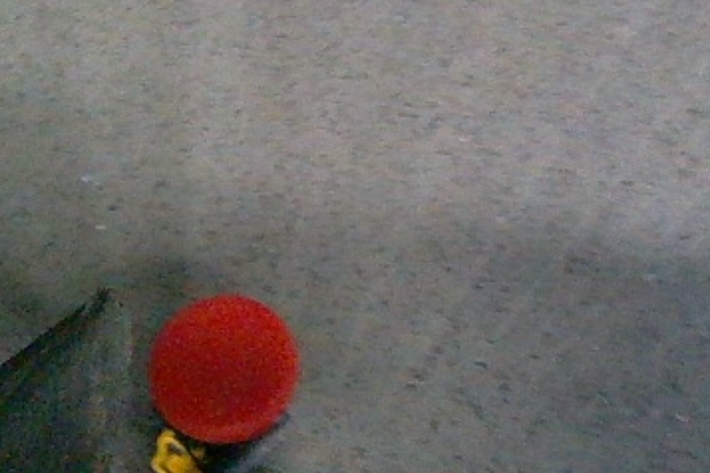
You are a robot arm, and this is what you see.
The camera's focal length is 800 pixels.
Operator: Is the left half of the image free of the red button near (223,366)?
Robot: no
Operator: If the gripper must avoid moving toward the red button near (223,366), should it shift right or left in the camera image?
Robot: right
